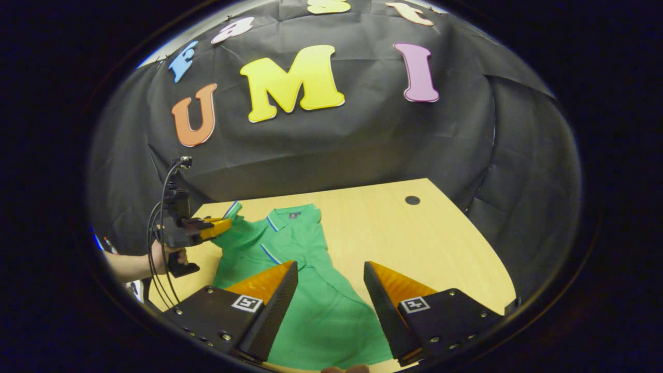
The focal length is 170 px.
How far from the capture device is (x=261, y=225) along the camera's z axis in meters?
0.51

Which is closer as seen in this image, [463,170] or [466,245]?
[466,245]

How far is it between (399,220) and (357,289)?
27.1 cm

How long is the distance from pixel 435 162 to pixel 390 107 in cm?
32.9

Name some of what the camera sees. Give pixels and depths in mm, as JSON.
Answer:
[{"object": "table", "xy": [414, 243], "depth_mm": 380}, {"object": "green polo shirt", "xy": [305, 290], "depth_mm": 300}]

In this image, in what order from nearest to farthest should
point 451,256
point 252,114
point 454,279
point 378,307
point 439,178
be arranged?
point 378,307 < point 454,279 < point 451,256 < point 252,114 < point 439,178

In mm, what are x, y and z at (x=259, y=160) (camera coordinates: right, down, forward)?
(-285, -135, 599)

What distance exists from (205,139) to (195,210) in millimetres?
503

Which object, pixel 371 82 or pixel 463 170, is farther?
pixel 463 170

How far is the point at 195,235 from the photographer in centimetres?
20.9

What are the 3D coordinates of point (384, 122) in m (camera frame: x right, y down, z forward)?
(0.183, -0.276, 0.518)

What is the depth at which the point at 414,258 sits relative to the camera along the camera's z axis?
33.9cm

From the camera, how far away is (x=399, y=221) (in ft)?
1.53

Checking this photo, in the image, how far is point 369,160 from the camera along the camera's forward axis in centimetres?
61.4

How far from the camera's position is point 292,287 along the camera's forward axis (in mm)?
118

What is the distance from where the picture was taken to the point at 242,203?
0.67 m

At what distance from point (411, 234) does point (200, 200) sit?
0.99 meters

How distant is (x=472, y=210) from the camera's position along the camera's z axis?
27.49 inches
